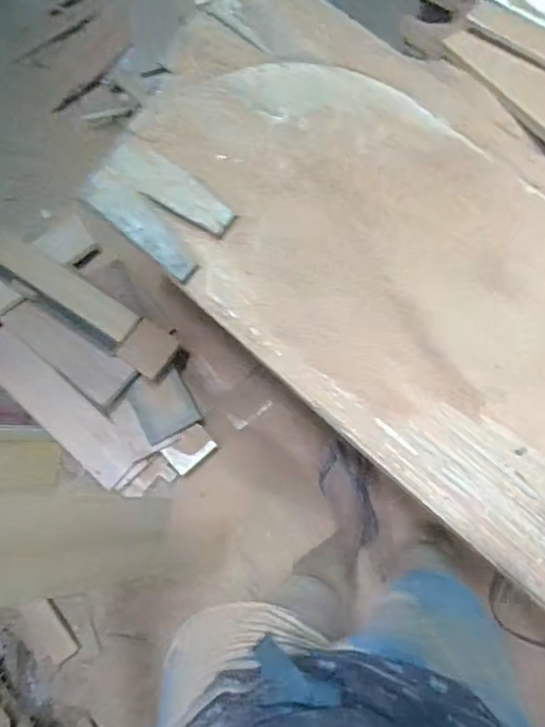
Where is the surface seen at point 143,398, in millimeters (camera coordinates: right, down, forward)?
(-294, 79, 1278)

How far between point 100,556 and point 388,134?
4.037 feet

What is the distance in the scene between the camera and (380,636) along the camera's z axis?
24.02 inches

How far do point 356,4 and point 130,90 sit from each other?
0.544 meters

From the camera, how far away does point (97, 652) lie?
1.442 meters

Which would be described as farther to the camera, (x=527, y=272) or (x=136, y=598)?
(x=136, y=598)

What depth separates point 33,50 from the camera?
1.359m

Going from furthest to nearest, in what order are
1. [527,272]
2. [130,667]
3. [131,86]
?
[130,667]
[131,86]
[527,272]

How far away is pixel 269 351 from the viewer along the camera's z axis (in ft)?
2.424

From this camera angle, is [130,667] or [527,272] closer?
[527,272]

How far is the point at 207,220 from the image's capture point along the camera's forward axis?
0.740 meters

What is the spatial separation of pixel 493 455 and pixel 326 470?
0.660 metres

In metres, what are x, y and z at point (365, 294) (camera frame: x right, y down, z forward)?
(0.120, -0.088, 0.723)

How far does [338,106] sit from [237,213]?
19.3 cm

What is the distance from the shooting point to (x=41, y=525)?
4.653 ft

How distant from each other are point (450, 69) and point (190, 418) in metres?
0.903

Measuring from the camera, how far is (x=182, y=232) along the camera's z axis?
744mm

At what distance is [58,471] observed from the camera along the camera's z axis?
4.702 feet

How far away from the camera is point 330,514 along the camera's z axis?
4.334 ft

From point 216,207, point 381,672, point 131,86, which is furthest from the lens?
point 131,86

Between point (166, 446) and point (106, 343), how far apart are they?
27.0 cm

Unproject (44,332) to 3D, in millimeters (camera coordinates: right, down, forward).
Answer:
(-535, -73, 1323)

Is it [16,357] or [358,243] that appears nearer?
[358,243]
